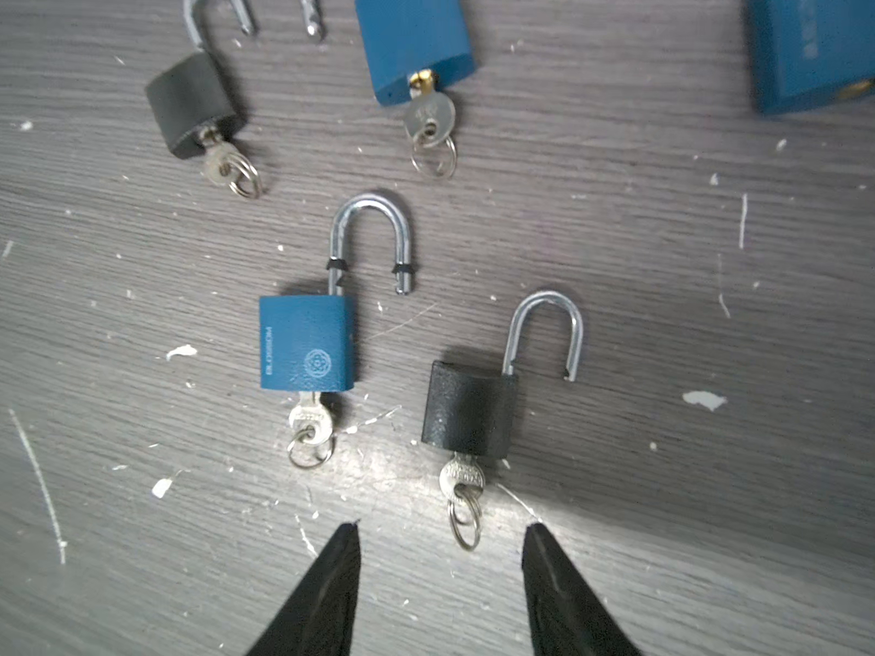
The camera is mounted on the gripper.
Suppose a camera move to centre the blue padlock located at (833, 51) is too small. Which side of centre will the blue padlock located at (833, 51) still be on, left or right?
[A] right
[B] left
A
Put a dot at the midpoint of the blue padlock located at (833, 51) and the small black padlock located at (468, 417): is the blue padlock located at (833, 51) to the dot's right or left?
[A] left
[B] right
B
